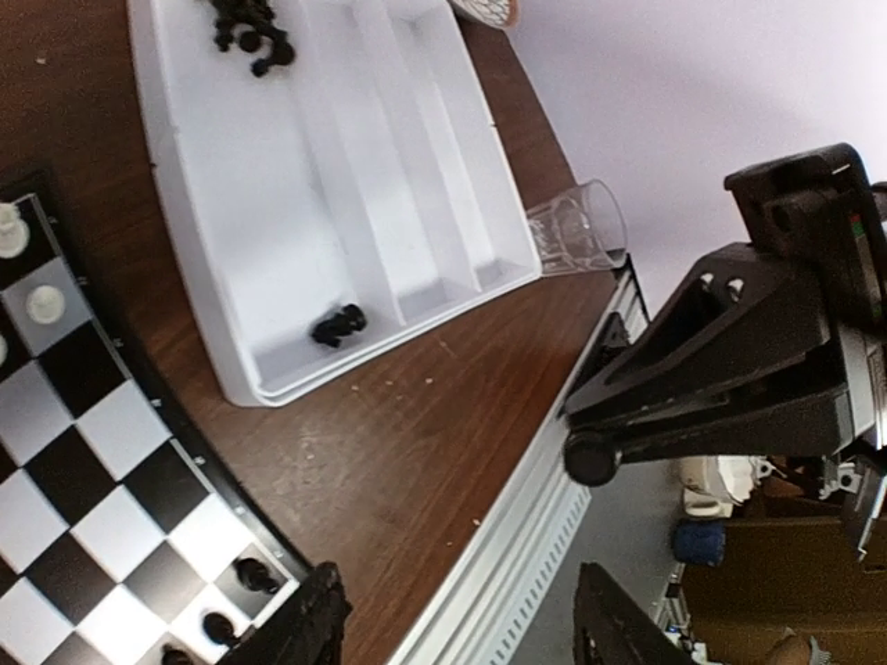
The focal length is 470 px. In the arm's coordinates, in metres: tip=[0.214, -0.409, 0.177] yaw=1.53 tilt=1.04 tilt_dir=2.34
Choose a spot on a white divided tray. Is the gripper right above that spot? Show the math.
White divided tray: pixel (327, 183)
Going straight down, the gripper lands at: (215, 511)
Gap right in the image ~ 0.046 m
Gap up in the image ~ 0.193 m
Image right, in the arm's axes = (cos(yaw), sin(yaw)) = (cos(1.53), sin(1.53)) = (0.041, 0.999)
Image up, in the arm's axes = (-sin(yaw), cos(yaw)) = (-0.999, 0.041)
Move = gap right * image right + gap up * image up = 0.046 * (0.041, 0.999) + 0.193 * (-0.999, 0.041) = (-0.191, 0.054) m
Target = tip + move = (0.214, -0.409) + (-0.191, 0.054) = (0.023, -0.355) m
Length of the move = sqrt((-0.191)**2 + 0.054**2) = 0.198 m
Lined up (within 0.02 m)? 0.198 >= 0.02, so no
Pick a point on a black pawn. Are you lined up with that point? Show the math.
Black pawn: pixel (254, 574)
Going straight down, the gripper lands at: (215, 511)
Gap right in the image ~ 0.019 m
Gap up in the image ~ -0.031 m
Image right, in the arm's axes = (cos(yaw), sin(yaw)) = (cos(1.53), sin(1.53)) = (0.041, 0.999)
Image up, in the arm's axes = (-sin(yaw), cos(yaw)) = (-0.999, 0.041)
Move = gap right * image right + gap up * image up = 0.019 * (0.041, 0.999) + (-0.031) * (-0.999, 0.041) = (0.032, 0.018) m
Target = tip + move = (0.214, -0.409) + (0.032, 0.018) = (0.246, -0.391) m
Length of the move = sqrt(0.032**2 + 0.018**2) = 0.037 m
Lined up (within 0.02 m)? 0.037 >= 0.02, so no
